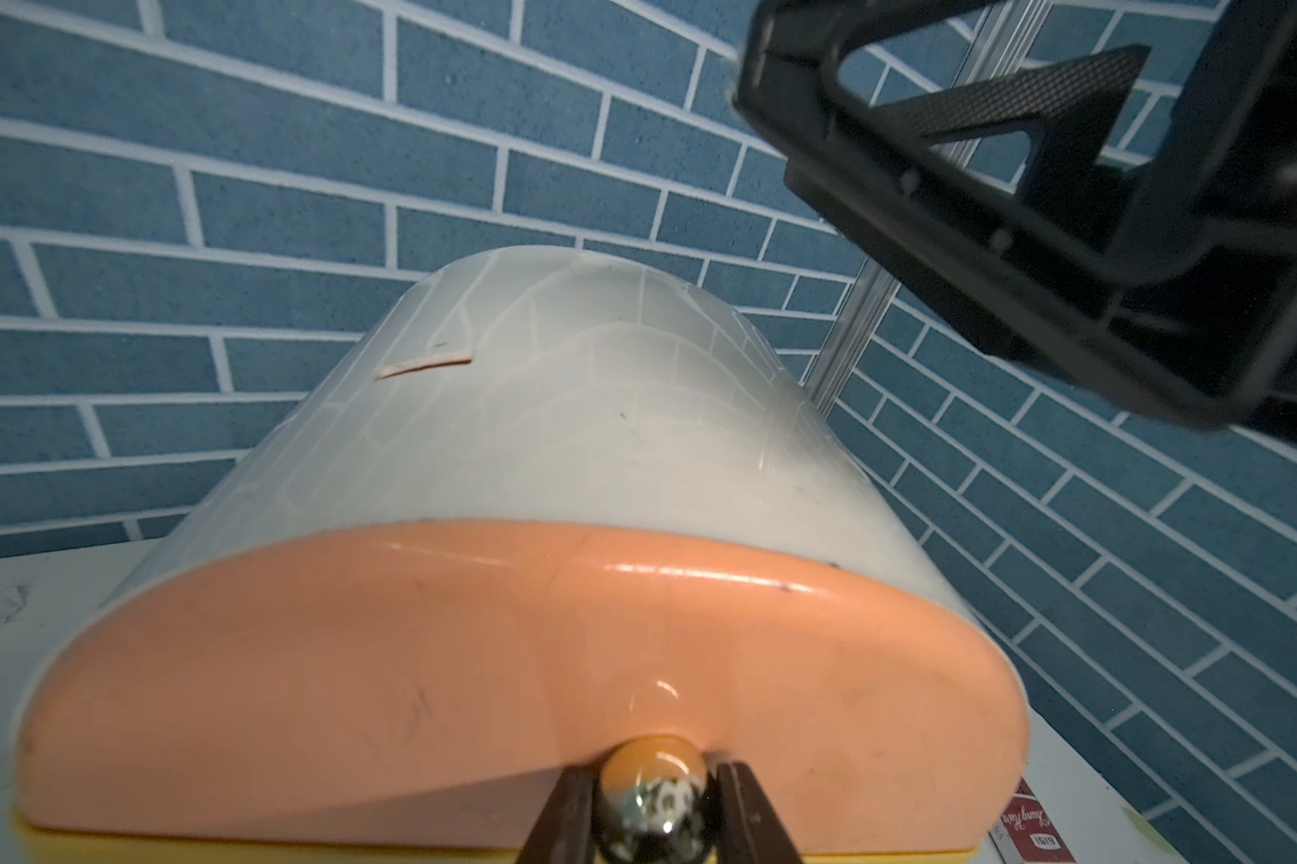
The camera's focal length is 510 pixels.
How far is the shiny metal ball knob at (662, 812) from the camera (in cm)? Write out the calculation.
True span ≈ 1.9 cm
Opposite edges: (596, 816), (708, 810)
Apparent span = √((708 − 596)² + (816 − 810)²) = 112 px
Distance from the camera = focal length × true span ÷ apparent span = 510 × 1.9 ÷ 112 = 8.7 cm
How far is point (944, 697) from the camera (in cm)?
9.6
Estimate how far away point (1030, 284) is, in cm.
6.8
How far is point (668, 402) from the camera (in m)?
0.115
